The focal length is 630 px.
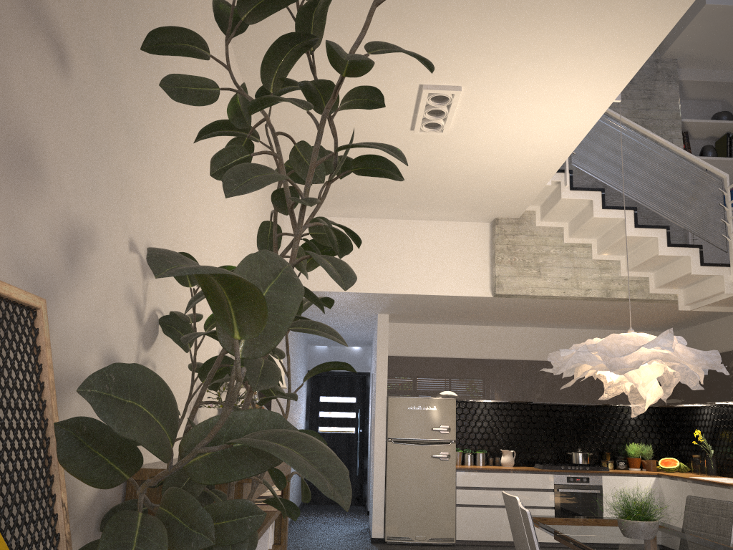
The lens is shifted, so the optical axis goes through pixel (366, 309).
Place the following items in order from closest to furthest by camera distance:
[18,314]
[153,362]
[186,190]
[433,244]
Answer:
1. [18,314]
2. [153,362]
3. [186,190]
4. [433,244]

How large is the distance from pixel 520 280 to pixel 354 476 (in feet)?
18.8

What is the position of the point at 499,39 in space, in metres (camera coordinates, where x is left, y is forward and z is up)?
(-0.77, 3.65, 1.56)

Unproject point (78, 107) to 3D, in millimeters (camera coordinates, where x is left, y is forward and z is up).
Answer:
(800, 1760, 563)

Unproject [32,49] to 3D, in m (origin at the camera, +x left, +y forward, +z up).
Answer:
(0.79, 1.51, 0.62)

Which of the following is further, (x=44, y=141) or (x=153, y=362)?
(x=153, y=362)

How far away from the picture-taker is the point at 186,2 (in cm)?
279

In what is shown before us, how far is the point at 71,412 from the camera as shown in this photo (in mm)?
1784

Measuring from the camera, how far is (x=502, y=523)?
753 centimetres

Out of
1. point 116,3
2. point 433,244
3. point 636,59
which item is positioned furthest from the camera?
point 433,244

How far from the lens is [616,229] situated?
6.14m

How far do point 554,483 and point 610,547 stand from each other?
169 inches

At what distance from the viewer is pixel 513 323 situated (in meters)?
8.31

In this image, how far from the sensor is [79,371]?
183cm

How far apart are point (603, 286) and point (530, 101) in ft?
9.45

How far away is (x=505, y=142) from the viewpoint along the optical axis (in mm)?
4955

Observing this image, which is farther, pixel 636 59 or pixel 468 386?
pixel 468 386

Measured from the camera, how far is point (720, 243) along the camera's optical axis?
18.9 ft

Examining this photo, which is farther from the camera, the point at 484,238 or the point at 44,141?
the point at 484,238

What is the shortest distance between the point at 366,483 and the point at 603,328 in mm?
4826

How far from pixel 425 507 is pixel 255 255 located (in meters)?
6.85

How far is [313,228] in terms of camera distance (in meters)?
1.81

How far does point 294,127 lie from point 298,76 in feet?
2.40
